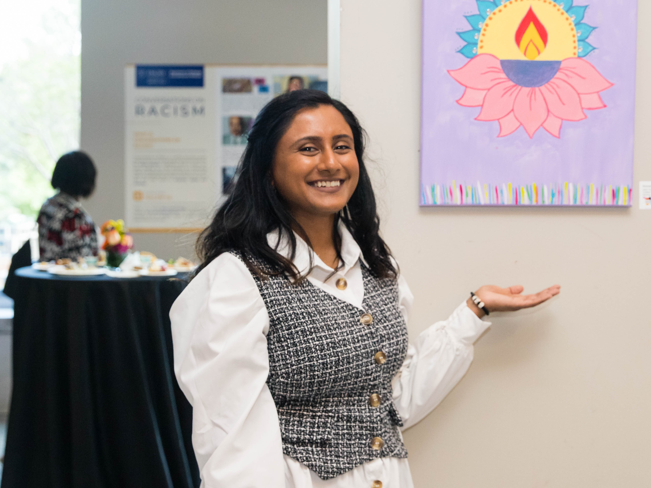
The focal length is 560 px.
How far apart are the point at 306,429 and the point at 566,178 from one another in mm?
919

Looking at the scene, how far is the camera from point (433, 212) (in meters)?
1.48

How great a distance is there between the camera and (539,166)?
144cm

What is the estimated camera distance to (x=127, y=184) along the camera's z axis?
13.5ft

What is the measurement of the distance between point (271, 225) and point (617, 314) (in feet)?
3.21

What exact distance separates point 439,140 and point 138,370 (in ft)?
5.21

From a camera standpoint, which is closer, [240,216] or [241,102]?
[240,216]

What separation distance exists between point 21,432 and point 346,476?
1835 millimetres

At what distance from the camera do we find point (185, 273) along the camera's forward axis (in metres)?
2.78

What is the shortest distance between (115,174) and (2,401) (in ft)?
5.82

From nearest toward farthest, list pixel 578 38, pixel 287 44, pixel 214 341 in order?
pixel 214 341 → pixel 578 38 → pixel 287 44

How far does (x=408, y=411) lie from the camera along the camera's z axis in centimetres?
132

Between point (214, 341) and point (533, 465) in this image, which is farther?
point (533, 465)

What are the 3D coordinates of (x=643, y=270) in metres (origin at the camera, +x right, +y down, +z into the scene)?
(0.85, 0.07, 1.49)

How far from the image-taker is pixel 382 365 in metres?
1.15

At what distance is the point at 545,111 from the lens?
1.43 meters

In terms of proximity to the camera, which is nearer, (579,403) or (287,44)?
(579,403)

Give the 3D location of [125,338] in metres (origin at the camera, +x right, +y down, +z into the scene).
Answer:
(-0.83, 0.39, 2.36)

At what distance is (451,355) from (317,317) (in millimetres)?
424

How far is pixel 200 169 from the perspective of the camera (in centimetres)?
411

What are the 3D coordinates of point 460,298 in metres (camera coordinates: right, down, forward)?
(0.36, 0.14, 1.50)

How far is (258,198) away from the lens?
3.76ft

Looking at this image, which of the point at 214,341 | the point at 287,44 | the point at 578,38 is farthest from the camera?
the point at 287,44
